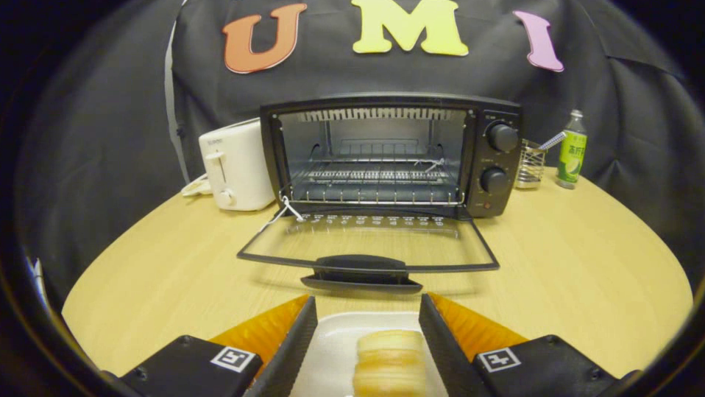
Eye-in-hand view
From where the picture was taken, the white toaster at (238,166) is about 39 cm away.
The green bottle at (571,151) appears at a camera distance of 38 cm.
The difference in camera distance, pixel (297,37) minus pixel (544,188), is 7 cm.
